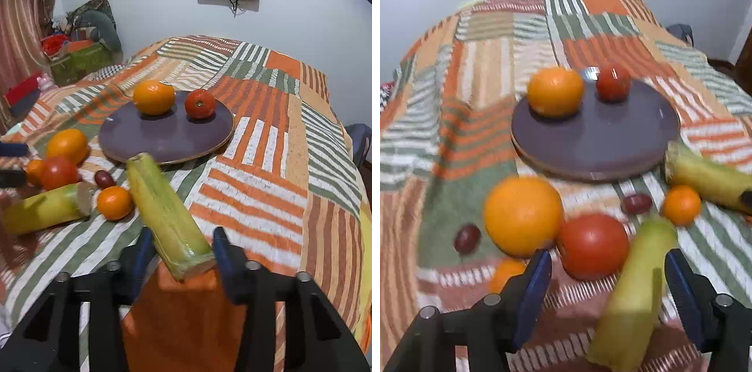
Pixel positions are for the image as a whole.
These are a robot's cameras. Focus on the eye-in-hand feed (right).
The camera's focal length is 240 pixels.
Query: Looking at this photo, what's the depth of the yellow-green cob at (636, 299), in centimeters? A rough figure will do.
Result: 12 centimeters.
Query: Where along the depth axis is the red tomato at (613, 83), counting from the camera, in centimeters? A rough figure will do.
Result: 26 centimeters.
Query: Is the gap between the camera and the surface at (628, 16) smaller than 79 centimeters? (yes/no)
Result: Yes.
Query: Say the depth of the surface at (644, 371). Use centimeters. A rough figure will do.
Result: 11 centimeters.
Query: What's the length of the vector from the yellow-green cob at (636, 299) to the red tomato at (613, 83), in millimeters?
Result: 239 millimeters.
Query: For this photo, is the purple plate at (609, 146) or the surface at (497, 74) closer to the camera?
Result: The purple plate at (609, 146).
